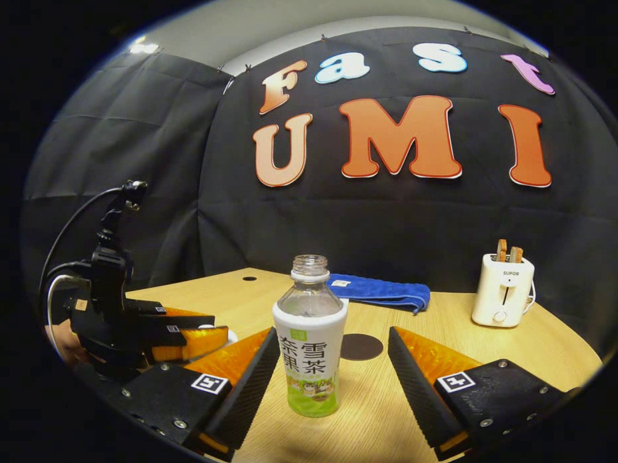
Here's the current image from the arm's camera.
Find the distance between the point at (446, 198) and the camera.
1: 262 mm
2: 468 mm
2

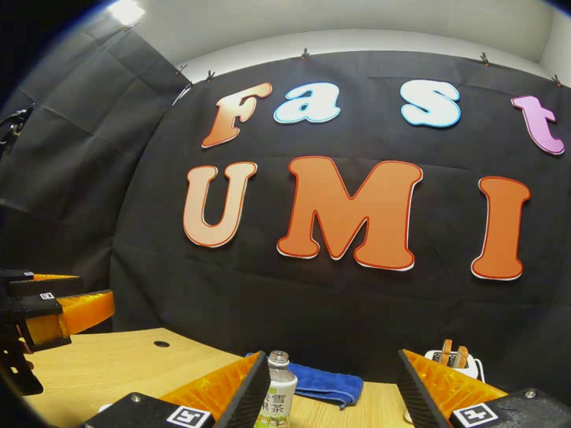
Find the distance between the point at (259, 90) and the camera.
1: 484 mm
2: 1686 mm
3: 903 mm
3

